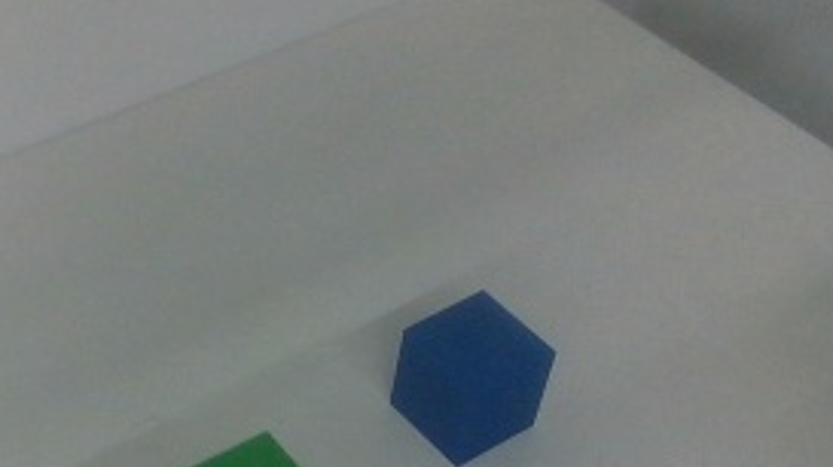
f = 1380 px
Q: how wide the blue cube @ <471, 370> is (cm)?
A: 7.2 cm
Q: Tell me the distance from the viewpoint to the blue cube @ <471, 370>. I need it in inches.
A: 23.9 in
